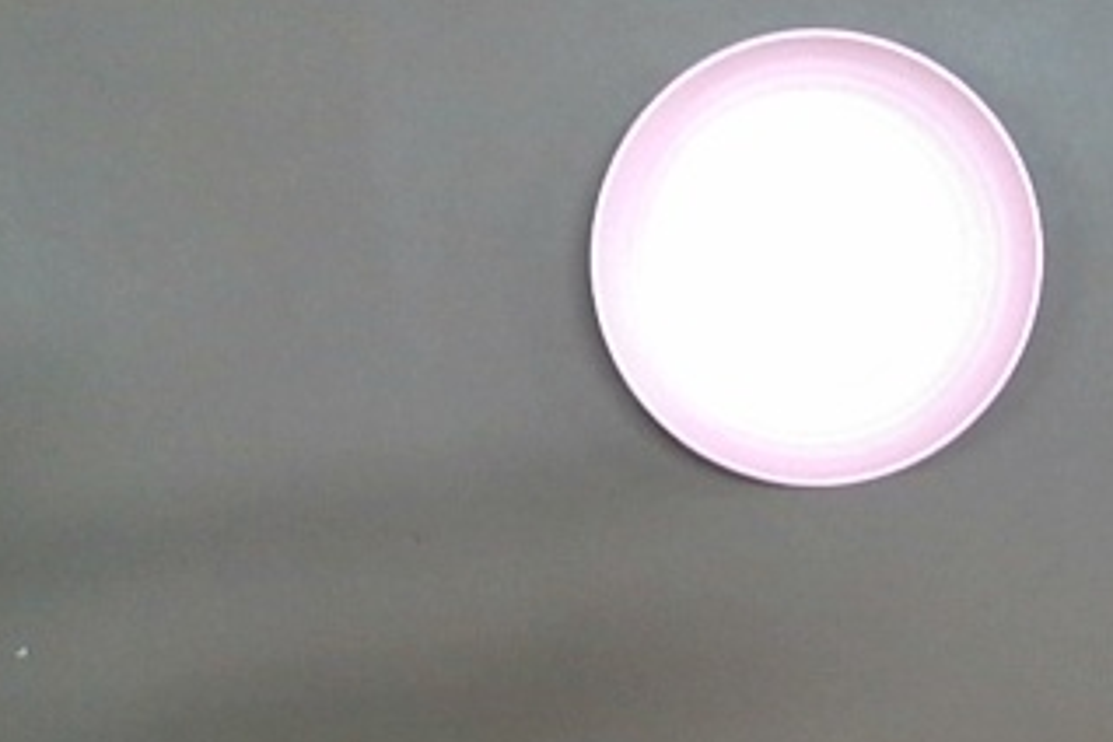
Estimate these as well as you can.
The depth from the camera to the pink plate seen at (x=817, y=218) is 59.7 centimeters.
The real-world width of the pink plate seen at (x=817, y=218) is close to 19.5 centimeters.
